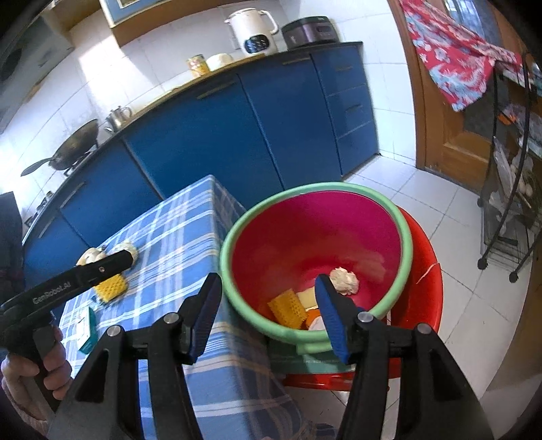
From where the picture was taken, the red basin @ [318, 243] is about 41 centimeters away.
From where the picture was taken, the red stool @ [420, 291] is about 21 centimeters away.
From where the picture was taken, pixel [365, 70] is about 86 centimeters away.
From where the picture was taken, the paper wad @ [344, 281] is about 41 centimeters away.
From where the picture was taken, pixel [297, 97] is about 78 centimeters away.
